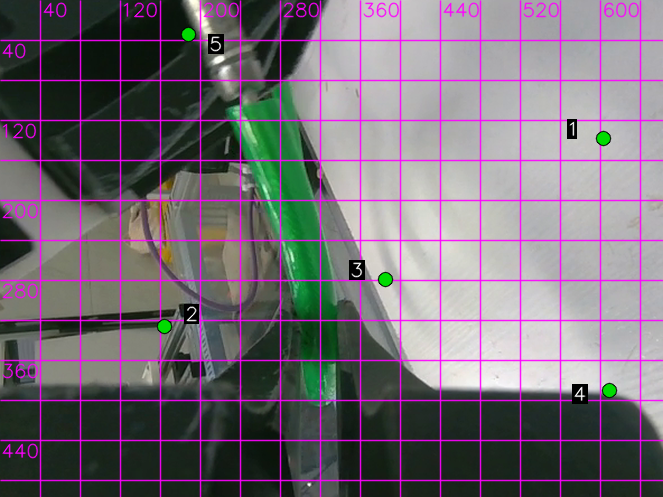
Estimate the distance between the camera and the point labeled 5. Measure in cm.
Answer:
14.4 centimetres.
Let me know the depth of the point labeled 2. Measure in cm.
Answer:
253.5 centimetres.
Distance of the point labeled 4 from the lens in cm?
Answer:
22.4 centimetres.
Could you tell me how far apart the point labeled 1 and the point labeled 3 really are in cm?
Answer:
19.1 centimetres.
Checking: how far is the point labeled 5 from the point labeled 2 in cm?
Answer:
262.3 centimetres.
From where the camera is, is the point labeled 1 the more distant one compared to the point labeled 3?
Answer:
No.
